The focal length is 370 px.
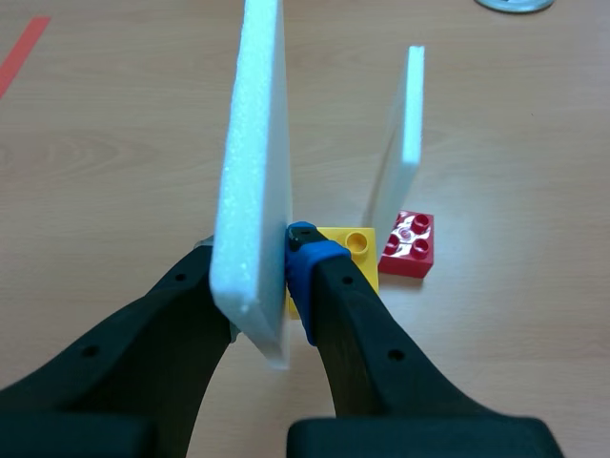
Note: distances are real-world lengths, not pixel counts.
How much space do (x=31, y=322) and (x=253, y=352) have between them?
0.13 m

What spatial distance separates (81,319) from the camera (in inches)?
8.58

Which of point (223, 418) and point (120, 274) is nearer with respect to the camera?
point (223, 418)

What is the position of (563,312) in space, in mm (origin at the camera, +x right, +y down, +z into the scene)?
(147, 50, 214)

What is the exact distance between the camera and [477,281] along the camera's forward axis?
0.23 m

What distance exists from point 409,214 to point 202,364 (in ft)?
0.51

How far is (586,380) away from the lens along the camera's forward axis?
195 millimetres

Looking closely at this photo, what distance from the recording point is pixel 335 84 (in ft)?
1.05

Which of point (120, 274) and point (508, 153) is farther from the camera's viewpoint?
point (508, 153)

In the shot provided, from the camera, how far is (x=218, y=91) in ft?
1.05

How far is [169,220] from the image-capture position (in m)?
0.25

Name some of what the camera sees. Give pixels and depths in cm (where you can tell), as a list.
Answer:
- leaf card (253, 162): 7.2 cm
- red brick (411, 245): 21.0 cm
- yellow brick (353, 249)

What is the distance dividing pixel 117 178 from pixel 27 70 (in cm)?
18.1

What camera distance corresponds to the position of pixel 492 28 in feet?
1.16

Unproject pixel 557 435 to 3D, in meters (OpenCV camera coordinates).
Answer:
(0.122, 0.103, 0.182)

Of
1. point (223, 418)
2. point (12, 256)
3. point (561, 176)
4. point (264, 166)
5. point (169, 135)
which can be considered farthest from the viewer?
point (169, 135)

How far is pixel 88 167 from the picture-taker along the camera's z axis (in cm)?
28.0

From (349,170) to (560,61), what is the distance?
226 mm
